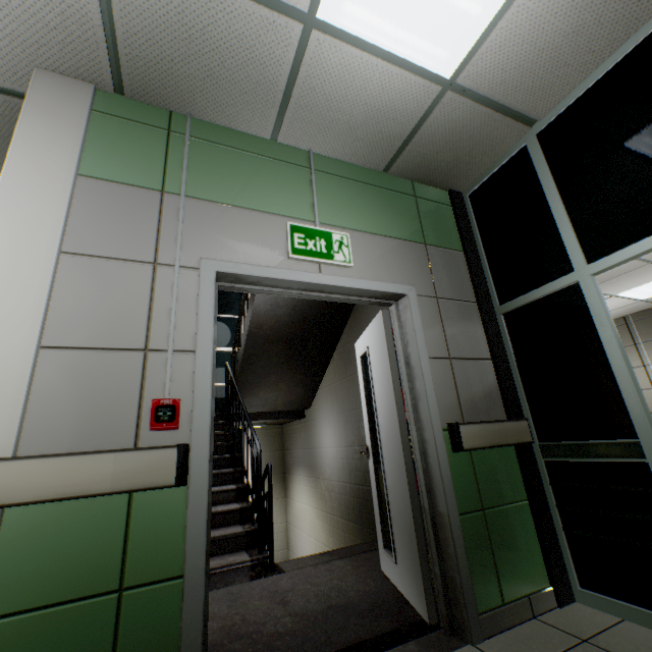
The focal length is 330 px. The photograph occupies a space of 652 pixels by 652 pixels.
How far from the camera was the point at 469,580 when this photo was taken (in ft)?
6.16

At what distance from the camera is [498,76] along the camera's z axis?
85.7 inches

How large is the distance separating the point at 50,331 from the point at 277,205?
1502 millimetres

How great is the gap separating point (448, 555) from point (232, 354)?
5117 mm

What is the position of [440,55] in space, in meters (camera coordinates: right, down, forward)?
(0.71, -1.68, 2.02)

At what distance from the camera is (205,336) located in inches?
69.3

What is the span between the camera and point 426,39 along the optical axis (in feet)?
6.34

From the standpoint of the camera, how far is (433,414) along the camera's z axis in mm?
2176

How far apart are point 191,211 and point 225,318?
6718 millimetres

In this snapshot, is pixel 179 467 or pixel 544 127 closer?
pixel 179 467

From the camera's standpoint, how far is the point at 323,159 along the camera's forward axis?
264 centimetres

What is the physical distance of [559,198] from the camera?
7.75 ft

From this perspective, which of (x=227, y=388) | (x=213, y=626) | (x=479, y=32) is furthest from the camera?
(x=227, y=388)

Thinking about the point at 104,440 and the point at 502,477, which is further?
the point at 502,477

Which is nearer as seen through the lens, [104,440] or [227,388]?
[104,440]

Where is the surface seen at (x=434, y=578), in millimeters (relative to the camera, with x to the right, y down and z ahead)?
(679, 1579, 2041)

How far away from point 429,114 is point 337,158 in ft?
2.45

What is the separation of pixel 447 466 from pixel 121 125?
2.96 m

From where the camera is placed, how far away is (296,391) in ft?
19.4

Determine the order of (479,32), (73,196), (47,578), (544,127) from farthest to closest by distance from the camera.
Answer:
1. (544,127)
2. (479,32)
3. (73,196)
4. (47,578)

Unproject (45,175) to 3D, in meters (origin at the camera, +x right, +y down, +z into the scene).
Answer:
(-1.48, -0.79, 1.72)

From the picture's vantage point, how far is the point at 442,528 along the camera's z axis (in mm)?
2004

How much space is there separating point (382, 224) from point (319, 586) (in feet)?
9.81
